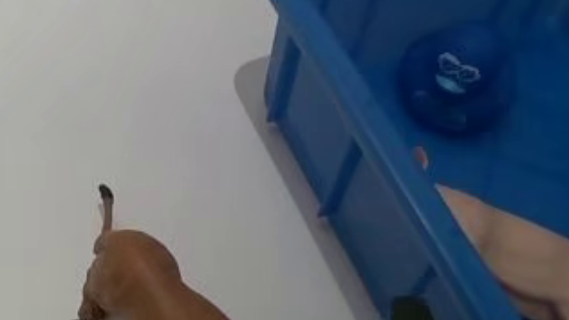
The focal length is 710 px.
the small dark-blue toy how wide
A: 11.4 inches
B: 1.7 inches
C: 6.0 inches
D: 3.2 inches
B
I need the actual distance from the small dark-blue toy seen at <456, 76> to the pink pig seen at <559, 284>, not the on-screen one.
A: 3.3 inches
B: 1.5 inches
A
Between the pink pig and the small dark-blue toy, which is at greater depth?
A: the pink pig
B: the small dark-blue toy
B
